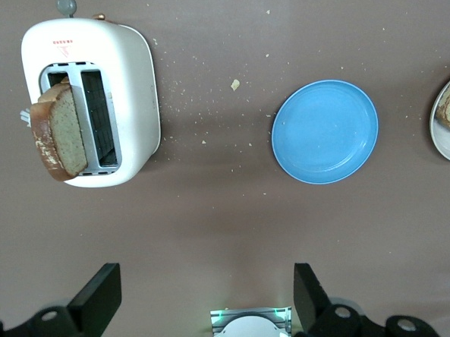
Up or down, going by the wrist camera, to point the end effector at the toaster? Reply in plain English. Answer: For the jaws to point directly at the toaster, the camera frame direction is up.
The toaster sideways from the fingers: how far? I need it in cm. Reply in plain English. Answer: To be in line with the toaster, the fingertips should slide 14.1 centimetres left.
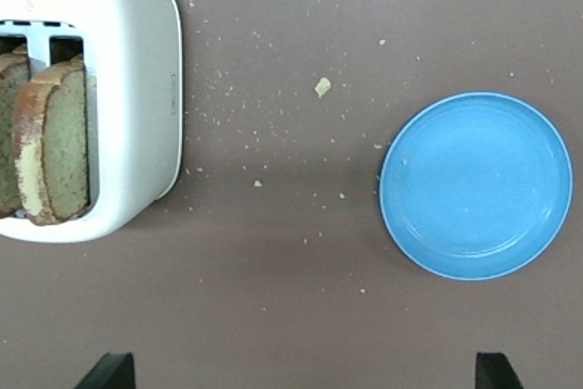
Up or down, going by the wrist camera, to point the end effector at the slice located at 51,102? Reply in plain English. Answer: For the jaws to point directly at the slice located at 51,102, the camera frame direction is up.
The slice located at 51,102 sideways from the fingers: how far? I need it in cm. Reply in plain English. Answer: To be in line with the slice located at 51,102, the fingertips should slide 18.0 centimetres left.
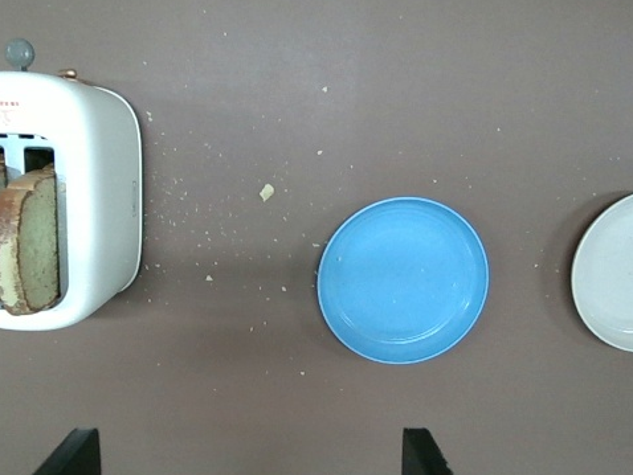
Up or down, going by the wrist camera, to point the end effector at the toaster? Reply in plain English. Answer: For the jaws to point directly at the toaster, the camera frame direction is up.
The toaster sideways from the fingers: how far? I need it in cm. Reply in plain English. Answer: To be in line with the toaster, the fingertips should slide 17.4 centimetres left.
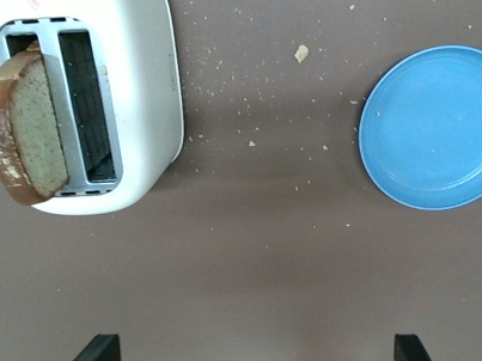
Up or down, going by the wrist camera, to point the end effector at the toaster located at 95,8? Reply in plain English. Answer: For the jaws to point directly at the toaster, the camera frame direction is up.
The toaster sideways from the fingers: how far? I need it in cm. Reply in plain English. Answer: To be in line with the toaster, the fingertips should slide 14.1 centimetres left.
